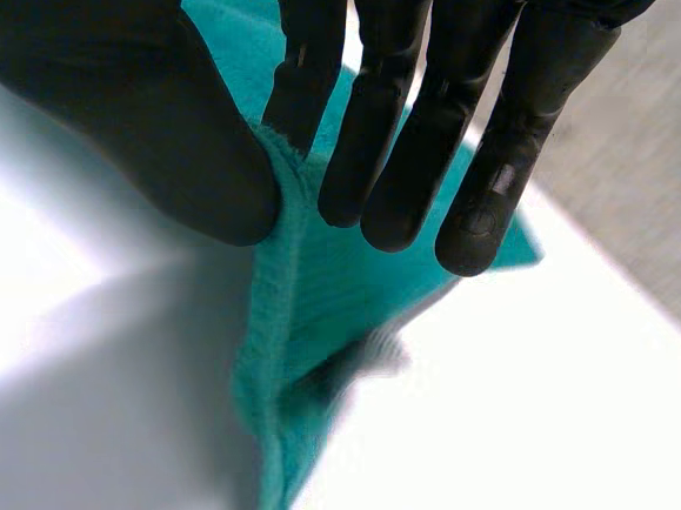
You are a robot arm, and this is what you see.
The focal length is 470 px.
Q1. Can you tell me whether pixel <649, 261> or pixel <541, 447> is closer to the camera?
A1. Going with pixel <541, 447>.

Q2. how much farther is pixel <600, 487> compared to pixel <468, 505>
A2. Roughly 63 mm farther from the camera.

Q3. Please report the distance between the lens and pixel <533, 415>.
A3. Around 308 mm.

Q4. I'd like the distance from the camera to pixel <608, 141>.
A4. It's roughly 595 mm from the lens.

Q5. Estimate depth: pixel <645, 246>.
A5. Approximately 605 mm.

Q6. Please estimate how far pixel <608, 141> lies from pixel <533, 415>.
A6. 435 mm

